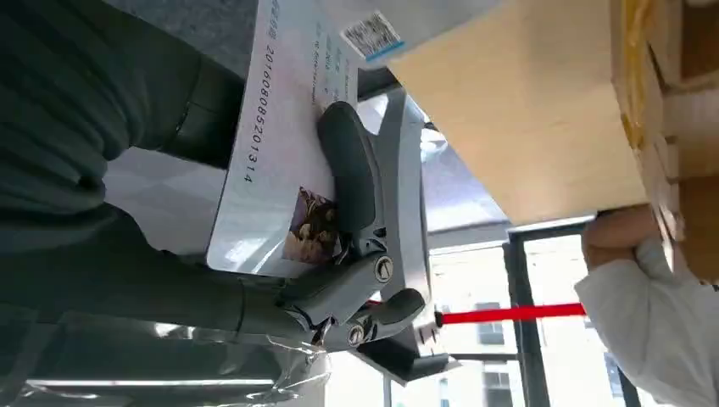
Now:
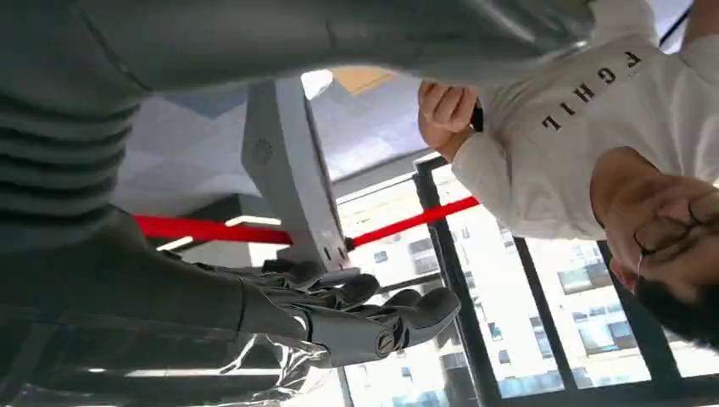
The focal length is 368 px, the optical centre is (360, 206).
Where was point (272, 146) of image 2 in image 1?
[385, 213]
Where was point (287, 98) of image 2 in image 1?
[406, 167]
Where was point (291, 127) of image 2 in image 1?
[405, 197]
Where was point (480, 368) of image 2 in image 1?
out of view
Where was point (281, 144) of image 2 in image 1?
[394, 214]
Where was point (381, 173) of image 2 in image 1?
[468, 235]
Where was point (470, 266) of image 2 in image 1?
[552, 356]
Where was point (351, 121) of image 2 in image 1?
[453, 184]
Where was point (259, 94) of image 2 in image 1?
[380, 160]
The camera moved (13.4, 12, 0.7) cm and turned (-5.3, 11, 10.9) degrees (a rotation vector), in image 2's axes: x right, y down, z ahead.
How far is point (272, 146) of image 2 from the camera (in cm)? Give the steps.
Match in image 1: (385, 213)
Lens distortion: small
With the camera's turn undone = (385, 213) rotated by (5.3, -11, -10.9) degrees = (312, 181)
Parallax in x = 312 - 272 = 40 px
Pixels from centre = 312 - 360 = -48 px
Depth = (focal length · move right - pixels from centre · move ahead) / parallax = (368 · 13.4 - (-48) · 0.7) / 40 = (4931.2 - (-33.6)) / 40 = 4964.8 / 40 = 124.1 cm
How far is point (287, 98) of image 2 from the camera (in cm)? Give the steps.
Match in image 1: (406, 167)
Lens distortion: small
With the camera's turn undone = (406, 167) rotated by (5.3, -11, -10.9) degrees = (324, 131)
Parallax in x = 324 - 287 = 37 px
Pixels from centre = 324 - 360 = -36 px
Depth = (focal length · move right - pixels from centre · move ahead) / parallax = (368 · 13.4 - (-36) · 0.7) / 37 = (4931.2 - (-25.2)) / 37 = 4956.4 / 37 = 134.0 cm
